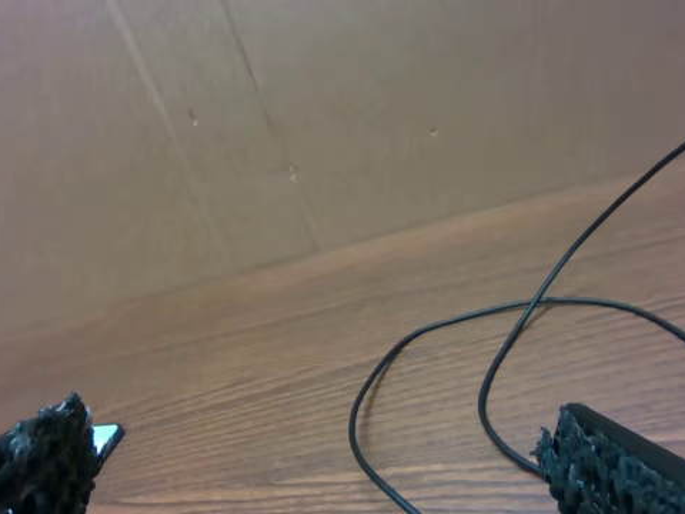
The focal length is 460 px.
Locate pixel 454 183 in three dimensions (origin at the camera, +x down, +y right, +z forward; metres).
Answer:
(-0.095, 0.144, 0.601)

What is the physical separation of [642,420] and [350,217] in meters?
0.426

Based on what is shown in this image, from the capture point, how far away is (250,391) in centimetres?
43.2

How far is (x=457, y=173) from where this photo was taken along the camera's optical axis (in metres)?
0.595

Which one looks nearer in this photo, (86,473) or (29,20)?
(86,473)

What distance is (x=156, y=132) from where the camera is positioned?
62.2 cm

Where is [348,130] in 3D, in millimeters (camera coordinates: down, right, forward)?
(-161, 8, 590)

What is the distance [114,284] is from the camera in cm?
74.4

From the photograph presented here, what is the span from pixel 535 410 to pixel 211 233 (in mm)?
508

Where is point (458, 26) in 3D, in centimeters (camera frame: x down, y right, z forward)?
(-26.0, 13.1, 52.2)

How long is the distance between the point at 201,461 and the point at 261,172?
38.1cm

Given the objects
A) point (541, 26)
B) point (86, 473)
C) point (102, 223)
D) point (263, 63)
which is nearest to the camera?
point (86, 473)

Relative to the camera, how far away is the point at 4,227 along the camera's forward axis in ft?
2.370

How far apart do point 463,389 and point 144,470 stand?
0.893 feet

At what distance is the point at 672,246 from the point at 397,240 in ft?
0.980

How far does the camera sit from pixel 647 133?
54.6 cm

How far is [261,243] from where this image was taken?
67.6 centimetres

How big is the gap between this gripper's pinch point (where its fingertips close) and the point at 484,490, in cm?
22.5

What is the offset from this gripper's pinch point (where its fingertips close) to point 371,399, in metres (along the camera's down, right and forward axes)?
(0.079, 0.026, 0.277)

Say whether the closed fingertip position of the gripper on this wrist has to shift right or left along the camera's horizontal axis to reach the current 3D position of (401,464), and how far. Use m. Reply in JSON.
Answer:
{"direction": "right", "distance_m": 0.042}

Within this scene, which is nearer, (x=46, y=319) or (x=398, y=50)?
(x=398, y=50)

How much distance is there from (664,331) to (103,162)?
0.681m

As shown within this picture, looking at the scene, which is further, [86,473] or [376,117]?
[376,117]

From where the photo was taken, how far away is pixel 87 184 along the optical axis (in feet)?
2.198

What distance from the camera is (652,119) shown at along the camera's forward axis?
53.9cm

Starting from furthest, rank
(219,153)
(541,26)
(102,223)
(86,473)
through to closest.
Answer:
1. (102,223)
2. (219,153)
3. (541,26)
4. (86,473)

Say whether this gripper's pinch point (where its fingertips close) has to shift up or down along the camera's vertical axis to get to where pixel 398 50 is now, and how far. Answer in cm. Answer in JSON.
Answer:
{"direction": "up", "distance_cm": 27.6}
